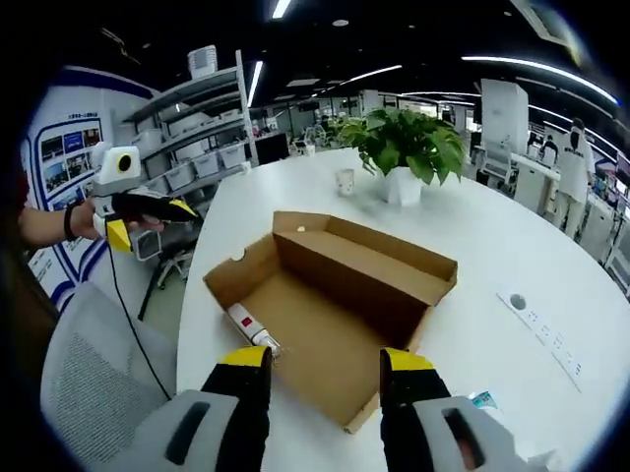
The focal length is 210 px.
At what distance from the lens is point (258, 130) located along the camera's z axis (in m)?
4.97

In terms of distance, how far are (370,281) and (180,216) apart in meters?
0.26

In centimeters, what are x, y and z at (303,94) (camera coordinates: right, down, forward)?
(-64.9, -466.1, 478.2)

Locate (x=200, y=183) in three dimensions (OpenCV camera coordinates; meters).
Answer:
(-1.292, -0.722, 1.775)

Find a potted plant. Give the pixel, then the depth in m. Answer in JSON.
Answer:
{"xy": [406, 147], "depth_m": 0.461}

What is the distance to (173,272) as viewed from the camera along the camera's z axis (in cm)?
175.9

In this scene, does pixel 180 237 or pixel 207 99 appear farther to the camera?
pixel 207 99

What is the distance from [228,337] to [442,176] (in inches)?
25.92

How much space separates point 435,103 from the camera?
14.096 feet

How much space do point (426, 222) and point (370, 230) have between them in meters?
0.21

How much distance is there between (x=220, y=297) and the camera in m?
0.32

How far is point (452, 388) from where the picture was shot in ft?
0.61

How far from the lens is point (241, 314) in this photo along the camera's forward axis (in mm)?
295

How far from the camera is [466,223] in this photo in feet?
1.61

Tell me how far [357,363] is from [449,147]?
0.54 metres

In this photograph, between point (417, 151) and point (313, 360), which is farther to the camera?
point (417, 151)

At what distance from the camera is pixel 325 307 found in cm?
32.7

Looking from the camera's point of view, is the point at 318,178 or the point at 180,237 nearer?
the point at 318,178
